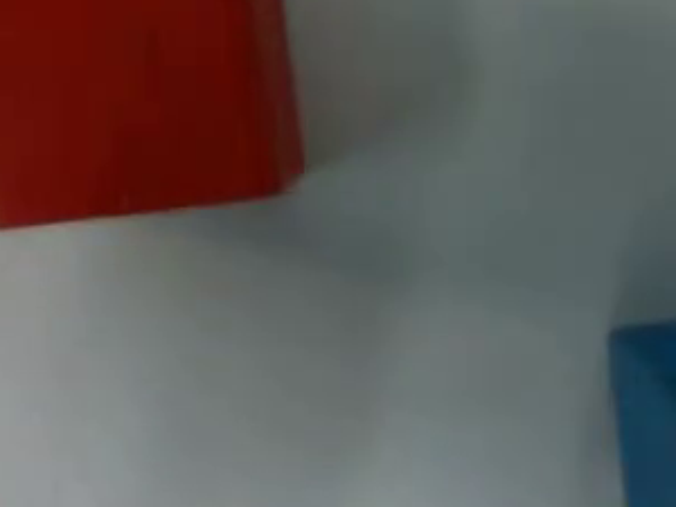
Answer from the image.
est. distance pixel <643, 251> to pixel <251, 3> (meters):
0.057
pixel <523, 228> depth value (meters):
0.161
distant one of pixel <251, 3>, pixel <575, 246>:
pixel <575, 246>
